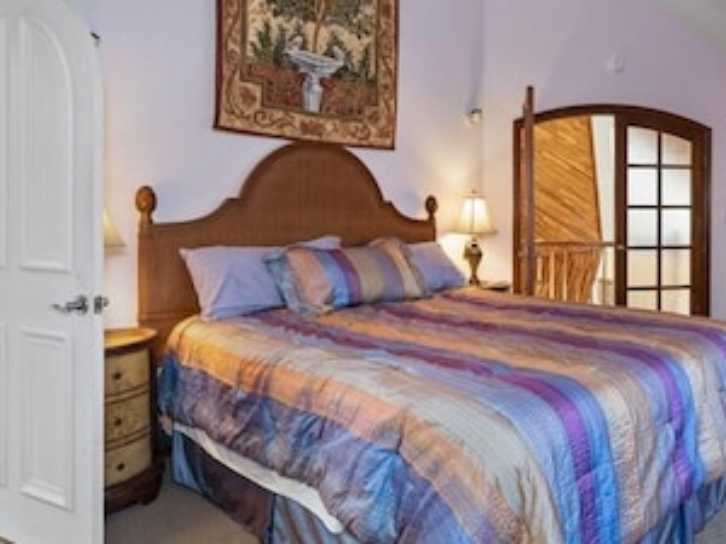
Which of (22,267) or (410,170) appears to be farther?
(410,170)

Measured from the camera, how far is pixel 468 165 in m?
5.12

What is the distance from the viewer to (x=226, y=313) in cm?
323

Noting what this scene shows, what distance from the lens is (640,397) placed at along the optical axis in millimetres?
2087

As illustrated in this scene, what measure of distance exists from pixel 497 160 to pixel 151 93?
8.91 ft

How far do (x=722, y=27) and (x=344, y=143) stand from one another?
2.71 meters

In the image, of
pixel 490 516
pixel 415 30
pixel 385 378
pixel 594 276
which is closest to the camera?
pixel 490 516

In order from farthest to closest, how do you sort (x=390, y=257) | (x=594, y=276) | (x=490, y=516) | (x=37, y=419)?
(x=594, y=276) > (x=390, y=257) > (x=37, y=419) > (x=490, y=516)

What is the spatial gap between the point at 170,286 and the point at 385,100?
185 centimetres

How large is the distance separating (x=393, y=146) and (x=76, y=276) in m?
2.57

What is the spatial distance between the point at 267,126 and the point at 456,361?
2.04 m

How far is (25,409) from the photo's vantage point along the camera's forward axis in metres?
2.62

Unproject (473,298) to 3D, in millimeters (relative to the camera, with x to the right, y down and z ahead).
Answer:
(621, 141, 3744)

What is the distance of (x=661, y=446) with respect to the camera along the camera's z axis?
83.4 inches

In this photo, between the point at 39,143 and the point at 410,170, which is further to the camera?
the point at 410,170

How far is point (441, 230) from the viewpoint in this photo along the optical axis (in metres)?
4.96

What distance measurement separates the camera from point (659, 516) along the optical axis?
208 centimetres

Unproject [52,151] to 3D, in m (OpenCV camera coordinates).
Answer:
(-1.02, -0.42, 2.47)

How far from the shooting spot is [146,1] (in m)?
3.36

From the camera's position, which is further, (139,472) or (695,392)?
(139,472)

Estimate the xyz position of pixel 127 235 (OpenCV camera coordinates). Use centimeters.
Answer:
(-106, -18, 336)

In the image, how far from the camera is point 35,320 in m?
2.55

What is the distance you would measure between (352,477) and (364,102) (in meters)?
2.79
